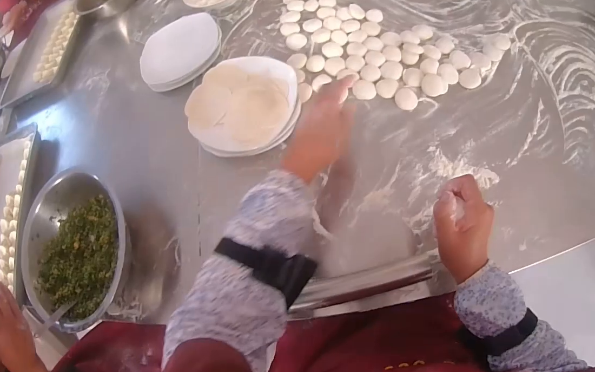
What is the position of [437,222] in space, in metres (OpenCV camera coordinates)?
(0.144, 0.040, 0.320)

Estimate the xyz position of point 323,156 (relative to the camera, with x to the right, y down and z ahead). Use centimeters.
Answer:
(2.7, -3.2, 35.5)

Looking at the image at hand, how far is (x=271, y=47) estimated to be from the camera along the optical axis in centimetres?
58.3

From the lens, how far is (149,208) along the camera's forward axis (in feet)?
1.755

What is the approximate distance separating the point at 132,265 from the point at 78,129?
0.363 metres

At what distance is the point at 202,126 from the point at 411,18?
431 millimetres

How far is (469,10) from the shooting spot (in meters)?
0.529

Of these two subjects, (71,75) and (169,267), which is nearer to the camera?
(169,267)

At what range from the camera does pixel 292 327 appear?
0.512m

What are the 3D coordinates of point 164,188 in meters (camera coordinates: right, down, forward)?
(-0.228, 0.008, 0.537)

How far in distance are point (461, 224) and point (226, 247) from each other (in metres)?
0.238

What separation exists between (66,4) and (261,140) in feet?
3.344

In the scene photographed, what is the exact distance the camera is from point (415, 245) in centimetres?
43.3

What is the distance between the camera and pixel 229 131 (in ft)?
1.597

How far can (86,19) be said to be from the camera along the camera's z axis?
754mm

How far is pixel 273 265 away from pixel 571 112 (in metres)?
0.542

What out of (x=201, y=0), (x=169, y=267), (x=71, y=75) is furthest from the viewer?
(x=71, y=75)

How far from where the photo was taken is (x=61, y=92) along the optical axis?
694 millimetres

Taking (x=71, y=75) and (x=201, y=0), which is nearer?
(x=201, y=0)

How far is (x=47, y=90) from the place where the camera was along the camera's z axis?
0.705 meters

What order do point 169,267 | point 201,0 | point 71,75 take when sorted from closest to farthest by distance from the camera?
point 169,267, point 201,0, point 71,75

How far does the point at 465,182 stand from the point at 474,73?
0.278m
